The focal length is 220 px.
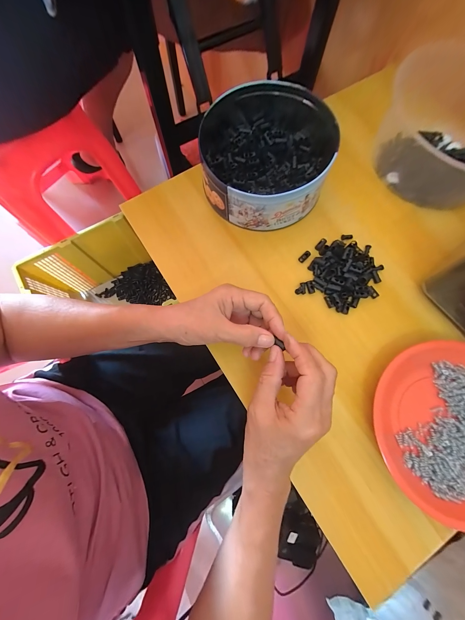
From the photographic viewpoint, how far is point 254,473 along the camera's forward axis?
0.681ft

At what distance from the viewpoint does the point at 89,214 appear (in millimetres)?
956

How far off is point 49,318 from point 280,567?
66.5cm

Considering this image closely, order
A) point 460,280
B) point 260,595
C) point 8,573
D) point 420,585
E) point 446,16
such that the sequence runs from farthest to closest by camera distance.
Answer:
1. point 446,16
2. point 420,585
3. point 460,280
4. point 260,595
5. point 8,573

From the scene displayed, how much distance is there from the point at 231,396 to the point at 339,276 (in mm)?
281

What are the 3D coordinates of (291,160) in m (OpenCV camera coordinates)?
(0.092, -0.234, 0.351)

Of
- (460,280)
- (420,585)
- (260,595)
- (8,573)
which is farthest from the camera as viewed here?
(420,585)

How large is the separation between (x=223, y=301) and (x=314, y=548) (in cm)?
55.7

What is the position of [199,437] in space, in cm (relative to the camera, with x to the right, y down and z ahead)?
(-5.8, 22.3, 39.2)

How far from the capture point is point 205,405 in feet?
1.37

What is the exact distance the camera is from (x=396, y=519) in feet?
0.84

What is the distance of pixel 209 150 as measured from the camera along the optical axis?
13.88 inches

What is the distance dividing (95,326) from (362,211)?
16.03 inches

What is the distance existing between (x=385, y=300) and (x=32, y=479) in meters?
0.43

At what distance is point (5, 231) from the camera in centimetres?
150.9

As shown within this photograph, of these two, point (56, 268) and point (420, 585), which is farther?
point (56, 268)

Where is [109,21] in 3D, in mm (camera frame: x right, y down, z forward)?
(-210, -493, 382)

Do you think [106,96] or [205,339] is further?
[106,96]

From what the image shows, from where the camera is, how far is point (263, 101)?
0.35m

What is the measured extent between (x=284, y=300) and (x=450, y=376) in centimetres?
22.9

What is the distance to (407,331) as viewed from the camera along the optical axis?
30.6 centimetres

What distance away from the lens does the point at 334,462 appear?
271mm
